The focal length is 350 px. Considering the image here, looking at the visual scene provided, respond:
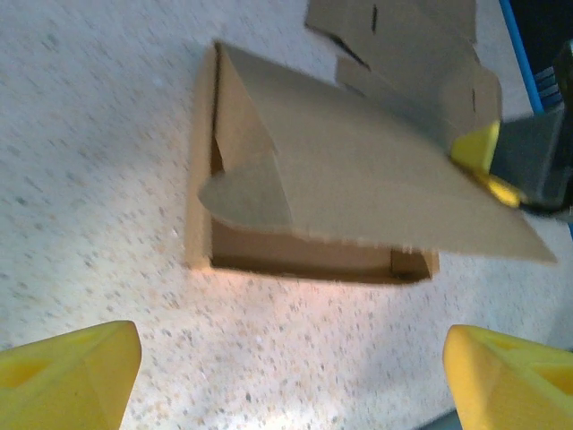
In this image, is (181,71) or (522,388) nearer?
(522,388)

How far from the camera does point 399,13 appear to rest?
424 mm

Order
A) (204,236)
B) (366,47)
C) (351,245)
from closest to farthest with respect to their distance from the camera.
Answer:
(204,236) → (351,245) → (366,47)

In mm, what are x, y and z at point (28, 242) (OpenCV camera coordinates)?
(-137, 15, 182)

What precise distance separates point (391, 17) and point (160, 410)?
453 millimetres

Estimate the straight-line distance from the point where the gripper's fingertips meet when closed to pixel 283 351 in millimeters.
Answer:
164

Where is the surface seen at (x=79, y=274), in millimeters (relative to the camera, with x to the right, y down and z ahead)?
(-114, 33, 191)

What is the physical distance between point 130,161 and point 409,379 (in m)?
0.284

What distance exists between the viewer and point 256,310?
0.793 feet

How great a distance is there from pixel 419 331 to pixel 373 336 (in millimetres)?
59

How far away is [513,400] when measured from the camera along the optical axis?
6.6cm

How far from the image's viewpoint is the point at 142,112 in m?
0.233

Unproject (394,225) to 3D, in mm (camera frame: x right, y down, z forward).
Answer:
(50, 5, 160)

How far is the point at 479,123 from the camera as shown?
1.599 ft

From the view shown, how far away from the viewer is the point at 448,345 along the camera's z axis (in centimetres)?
9.1

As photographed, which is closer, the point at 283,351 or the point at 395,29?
the point at 283,351

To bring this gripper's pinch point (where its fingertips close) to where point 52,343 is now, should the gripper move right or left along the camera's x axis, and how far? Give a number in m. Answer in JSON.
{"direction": "left", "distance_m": 0.053}

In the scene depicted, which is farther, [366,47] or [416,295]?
[366,47]

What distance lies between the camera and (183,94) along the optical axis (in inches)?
9.97

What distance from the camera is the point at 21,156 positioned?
0.624 feet

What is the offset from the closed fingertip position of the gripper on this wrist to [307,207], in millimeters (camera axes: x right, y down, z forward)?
(7, -37, 46)

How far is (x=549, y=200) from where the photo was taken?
0.721 ft

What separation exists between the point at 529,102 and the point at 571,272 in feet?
0.987

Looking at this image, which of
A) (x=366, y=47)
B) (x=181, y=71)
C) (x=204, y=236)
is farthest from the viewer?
(x=366, y=47)

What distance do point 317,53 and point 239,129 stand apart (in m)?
0.197

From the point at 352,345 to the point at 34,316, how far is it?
8.43 inches

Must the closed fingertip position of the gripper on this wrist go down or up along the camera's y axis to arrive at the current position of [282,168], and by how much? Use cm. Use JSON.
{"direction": "up", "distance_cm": 5.3}
